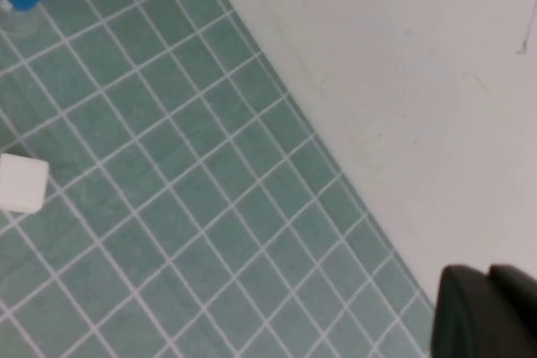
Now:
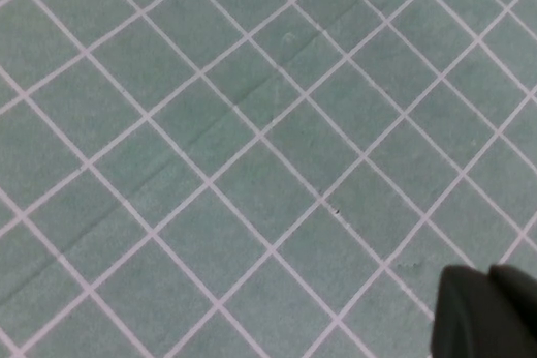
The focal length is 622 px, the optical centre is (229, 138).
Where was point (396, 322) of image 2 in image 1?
out of view
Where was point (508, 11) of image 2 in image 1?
[169, 263]
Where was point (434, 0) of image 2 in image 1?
[103, 255]
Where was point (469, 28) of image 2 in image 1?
[129, 282]
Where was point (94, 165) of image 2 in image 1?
out of view
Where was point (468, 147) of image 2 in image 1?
out of view
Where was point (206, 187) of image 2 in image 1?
out of view
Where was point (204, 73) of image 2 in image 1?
out of view
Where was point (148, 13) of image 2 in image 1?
out of view
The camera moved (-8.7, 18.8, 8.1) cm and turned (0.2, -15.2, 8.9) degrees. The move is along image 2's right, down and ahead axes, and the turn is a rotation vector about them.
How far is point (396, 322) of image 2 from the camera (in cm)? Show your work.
Same point in image 1: out of view, so can't triangulate
Depth ≈ 33.4 cm
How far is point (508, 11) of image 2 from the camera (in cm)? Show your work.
Same point in image 1: (169, 263)
Lens distortion: small
Corrected for the turn = (169, 263) rotated by (-0.2, 15.2, -8.9) degrees = (355, 262)
Parallax in y = 262 − 11 = 251 px
Pixels from centre = 262 − 138 = 124 px
Depth = (focal length × move down − pixels from centre × move ahead) ÷ parallax = (622 × 18.8 − 124 × 8.1) ÷ 251 = (11693.6 − 1004.4) ÷ 251 = 10689.2 ÷ 251 = 42.6 cm
